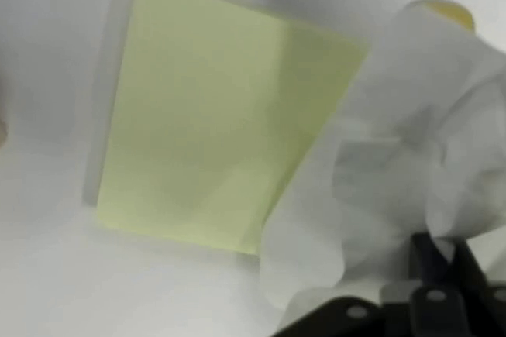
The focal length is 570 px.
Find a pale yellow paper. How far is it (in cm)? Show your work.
Pixel: (237, 74)
Opposite edges: (181, 240), (253, 9)
Span in the image = sqrt((253 - 181)**2 + (240 - 9)**2) = 242 px
Actual span ~ 7.7 cm
Depth = focal length * actual span / span in the image = 570 * 7.7 / 242 = 18.1 cm
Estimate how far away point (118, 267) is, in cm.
19.8
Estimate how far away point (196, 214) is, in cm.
18.4
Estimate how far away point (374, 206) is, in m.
0.157
